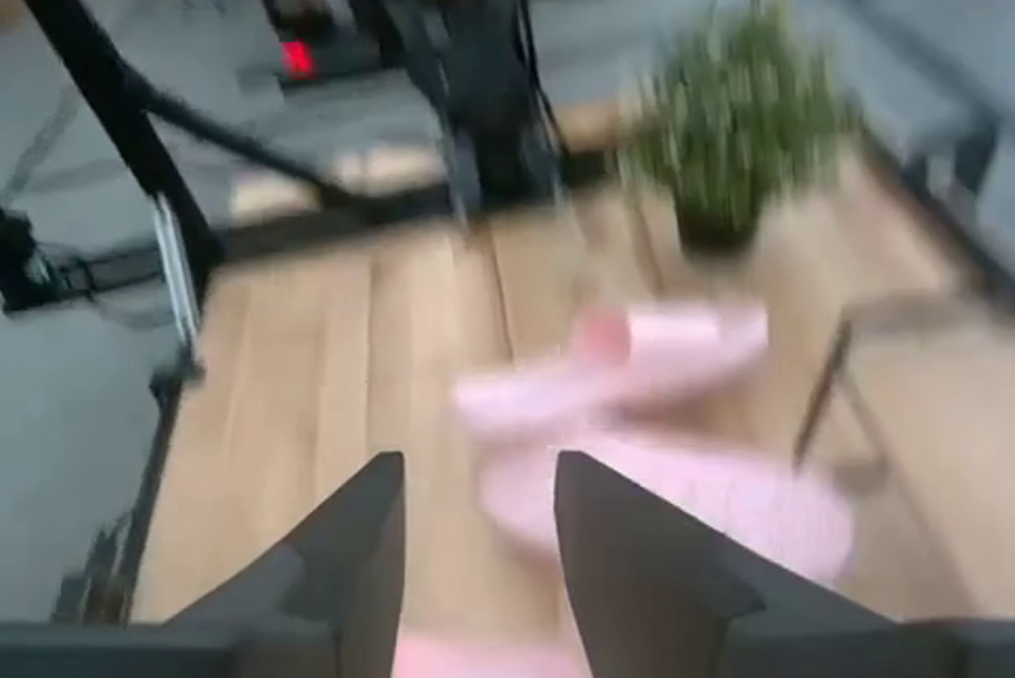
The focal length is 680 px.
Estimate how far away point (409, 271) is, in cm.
74.0
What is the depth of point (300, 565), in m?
0.068
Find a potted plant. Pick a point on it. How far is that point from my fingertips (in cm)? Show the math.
Where the fingertips would meet: at (489, 474), depth ≈ 10.9 cm
Potted plant: at (745, 112), depth ≈ 49.0 cm
Forward = object depth - fingertip depth = 49.0 - 10.9 = 38.1 cm
Right of the fingertips ≈ 22.3 cm
Down from the fingertips ≈ -19.7 cm
Total distance = √(forward² + right² + down²) = √(38.1² + 22.3² + (-19.7)²) = 48.3 cm
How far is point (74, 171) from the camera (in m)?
3.068
